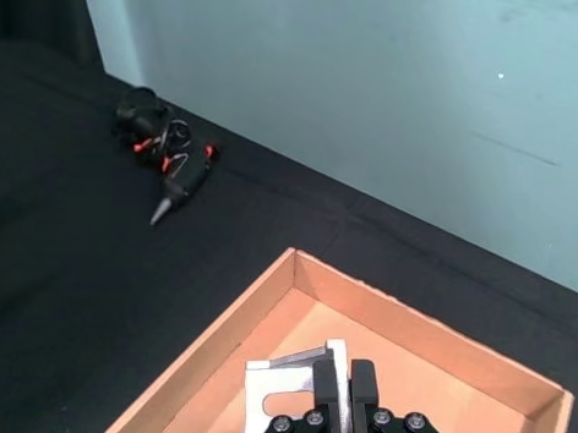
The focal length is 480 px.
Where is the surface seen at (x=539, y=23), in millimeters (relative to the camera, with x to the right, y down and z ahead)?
(286, -221, 534)

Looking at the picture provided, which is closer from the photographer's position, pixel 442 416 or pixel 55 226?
pixel 442 416

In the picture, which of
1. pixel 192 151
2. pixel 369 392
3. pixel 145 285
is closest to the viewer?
pixel 369 392

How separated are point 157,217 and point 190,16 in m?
0.59

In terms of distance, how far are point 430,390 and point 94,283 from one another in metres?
0.25

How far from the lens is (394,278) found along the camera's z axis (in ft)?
1.27

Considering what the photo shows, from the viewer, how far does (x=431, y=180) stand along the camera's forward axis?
740 mm

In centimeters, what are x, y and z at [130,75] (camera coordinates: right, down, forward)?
(-34.4, -30.8, 105.2)

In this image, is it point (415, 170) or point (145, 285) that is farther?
point (415, 170)

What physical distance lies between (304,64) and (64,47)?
0.45 meters

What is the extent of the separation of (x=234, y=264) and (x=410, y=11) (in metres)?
0.43

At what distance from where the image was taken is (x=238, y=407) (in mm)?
301

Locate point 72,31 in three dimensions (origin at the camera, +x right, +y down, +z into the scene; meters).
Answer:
(-0.389, -0.334, 0.871)

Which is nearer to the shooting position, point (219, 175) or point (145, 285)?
point (145, 285)

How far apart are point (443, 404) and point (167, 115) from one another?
351 millimetres

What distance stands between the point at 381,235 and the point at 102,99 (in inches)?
14.39

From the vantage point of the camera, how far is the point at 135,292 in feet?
1.20

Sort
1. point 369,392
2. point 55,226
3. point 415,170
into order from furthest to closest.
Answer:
point 415,170 → point 55,226 → point 369,392

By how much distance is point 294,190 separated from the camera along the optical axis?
46.3cm

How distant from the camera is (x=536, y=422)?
29.8 cm

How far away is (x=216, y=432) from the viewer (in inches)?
11.37

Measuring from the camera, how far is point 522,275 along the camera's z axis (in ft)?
1.30

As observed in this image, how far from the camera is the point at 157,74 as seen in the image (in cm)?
103.1
